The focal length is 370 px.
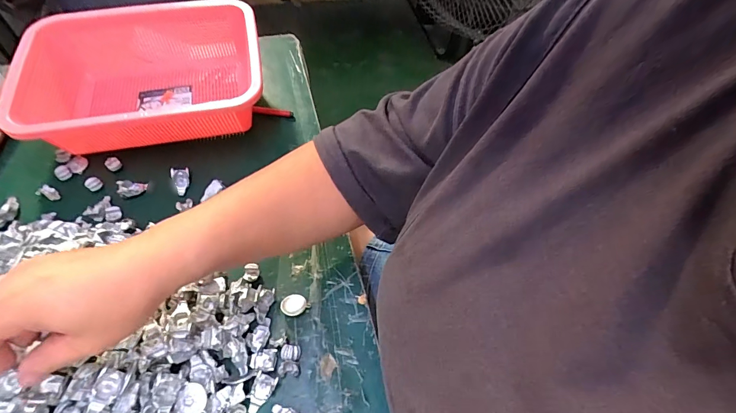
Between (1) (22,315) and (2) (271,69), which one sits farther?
(2) (271,69)

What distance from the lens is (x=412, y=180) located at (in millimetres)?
278

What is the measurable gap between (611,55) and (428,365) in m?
0.185

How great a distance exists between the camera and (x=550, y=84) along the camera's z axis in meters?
0.194

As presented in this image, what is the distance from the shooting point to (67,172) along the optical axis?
1.391 ft

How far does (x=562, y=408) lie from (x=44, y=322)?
10.51 inches

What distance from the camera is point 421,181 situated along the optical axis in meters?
0.274

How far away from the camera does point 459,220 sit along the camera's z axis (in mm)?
220

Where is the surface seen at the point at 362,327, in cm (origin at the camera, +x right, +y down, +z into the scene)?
(-0.5, 11.4, 34.8)

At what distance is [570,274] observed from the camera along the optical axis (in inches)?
6.80

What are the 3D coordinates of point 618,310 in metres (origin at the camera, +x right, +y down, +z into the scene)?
(0.102, 0.043, 0.151)

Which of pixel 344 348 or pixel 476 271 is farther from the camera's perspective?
pixel 344 348

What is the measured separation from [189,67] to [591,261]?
529 mm

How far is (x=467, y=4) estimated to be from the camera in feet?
2.421

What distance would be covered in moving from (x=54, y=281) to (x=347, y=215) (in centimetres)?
19.7

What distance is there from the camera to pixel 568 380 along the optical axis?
0.158 m

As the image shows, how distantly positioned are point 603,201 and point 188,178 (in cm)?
40.8

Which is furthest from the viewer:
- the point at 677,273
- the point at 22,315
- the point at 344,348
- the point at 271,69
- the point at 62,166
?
the point at 271,69

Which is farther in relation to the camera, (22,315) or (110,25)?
(110,25)

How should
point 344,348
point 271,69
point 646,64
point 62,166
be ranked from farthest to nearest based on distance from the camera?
1. point 271,69
2. point 62,166
3. point 344,348
4. point 646,64

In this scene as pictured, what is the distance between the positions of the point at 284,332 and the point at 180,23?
425mm

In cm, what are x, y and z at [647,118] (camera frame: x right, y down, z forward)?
(12.5, -4.0, 16.5)

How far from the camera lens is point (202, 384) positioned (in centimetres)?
29.2
